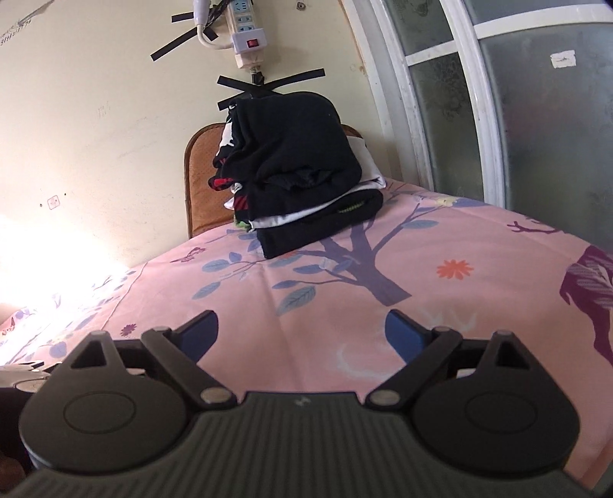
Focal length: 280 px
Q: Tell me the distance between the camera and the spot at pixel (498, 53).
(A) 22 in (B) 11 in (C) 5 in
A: B
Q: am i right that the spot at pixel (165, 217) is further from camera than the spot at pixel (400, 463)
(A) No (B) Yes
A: B
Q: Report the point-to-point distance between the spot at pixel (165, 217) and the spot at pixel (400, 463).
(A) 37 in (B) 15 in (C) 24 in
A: C
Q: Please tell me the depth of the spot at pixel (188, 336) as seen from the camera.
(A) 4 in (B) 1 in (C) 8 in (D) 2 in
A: A
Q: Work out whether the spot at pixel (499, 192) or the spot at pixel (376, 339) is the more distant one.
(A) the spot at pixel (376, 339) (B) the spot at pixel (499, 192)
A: B
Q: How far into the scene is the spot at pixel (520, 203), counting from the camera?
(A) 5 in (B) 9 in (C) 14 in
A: C
